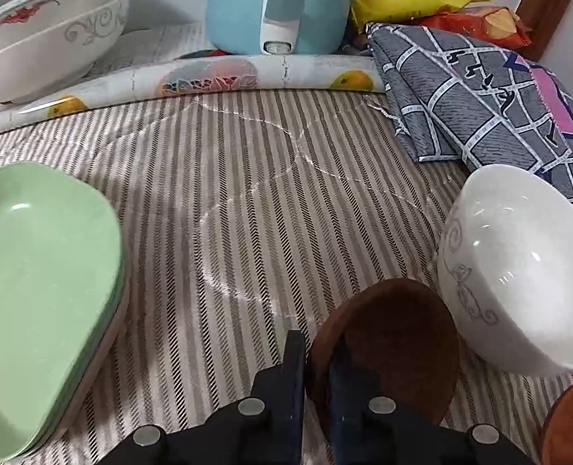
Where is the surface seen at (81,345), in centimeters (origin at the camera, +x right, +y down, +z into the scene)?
(-7.6, 3.9, 10.1)

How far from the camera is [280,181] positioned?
213 mm

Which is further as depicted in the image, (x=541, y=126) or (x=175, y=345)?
(x=541, y=126)

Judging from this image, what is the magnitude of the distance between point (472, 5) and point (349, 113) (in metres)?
0.231

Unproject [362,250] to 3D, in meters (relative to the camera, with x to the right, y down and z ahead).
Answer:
(0.043, 0.010, 0.190)

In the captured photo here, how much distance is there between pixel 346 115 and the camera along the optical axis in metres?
0.264

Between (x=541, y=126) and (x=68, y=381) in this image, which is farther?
(x=541, y=126)

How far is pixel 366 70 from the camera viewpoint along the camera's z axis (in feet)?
0.867

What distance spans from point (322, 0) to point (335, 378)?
0.296 metres

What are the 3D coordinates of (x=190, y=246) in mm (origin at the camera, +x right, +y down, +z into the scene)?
(-53, 7, 180)

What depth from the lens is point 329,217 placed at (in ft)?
0.657

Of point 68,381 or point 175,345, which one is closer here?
point 68,381

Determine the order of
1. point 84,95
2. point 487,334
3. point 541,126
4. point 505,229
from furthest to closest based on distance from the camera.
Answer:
point 541,126 > point 84,95 > point 505,229 > point 487,334

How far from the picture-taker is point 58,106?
0.221 meters

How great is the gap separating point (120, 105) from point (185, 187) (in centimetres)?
11.9

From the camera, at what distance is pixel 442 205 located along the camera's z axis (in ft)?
0.717

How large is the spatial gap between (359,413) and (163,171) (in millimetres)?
189

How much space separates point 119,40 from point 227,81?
20.8 centimetres

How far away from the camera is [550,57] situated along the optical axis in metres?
0.383

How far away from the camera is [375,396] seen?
0.249 feet

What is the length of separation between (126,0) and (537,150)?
40.9 cm

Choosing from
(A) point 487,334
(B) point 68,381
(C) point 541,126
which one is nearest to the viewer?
(B) point 68,381

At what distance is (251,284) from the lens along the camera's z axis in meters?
0.171
